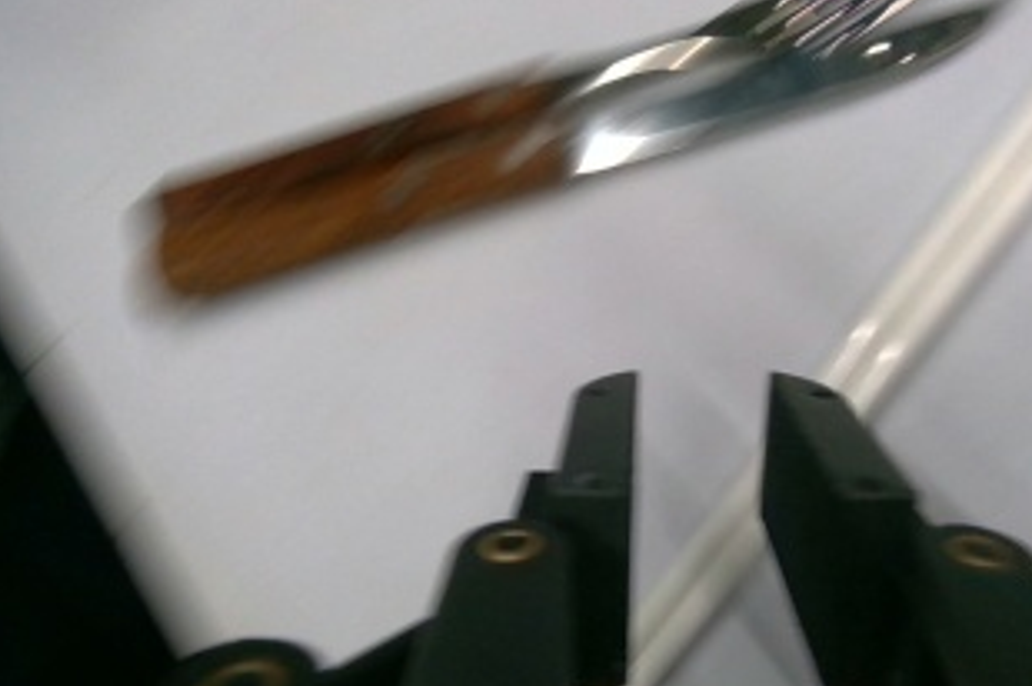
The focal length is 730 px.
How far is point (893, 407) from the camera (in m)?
0.137
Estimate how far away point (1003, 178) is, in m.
0.152
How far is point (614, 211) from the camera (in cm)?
16.2
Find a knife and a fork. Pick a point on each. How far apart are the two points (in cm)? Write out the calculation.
Knife: pixel (224, 251), depth: about 15.4 cm
Fork: pixel (813, 18), depth: about 17.0 cm
Gap in the image plane: about 14.2 cm
Depth gap = 17.0 - 15.4 = 1.6 cm
Distance = sqrt(gap in the image plane^2 + depth gap^2) = sqrt(14.2^2 + 1.6^2) = 14.3 cm
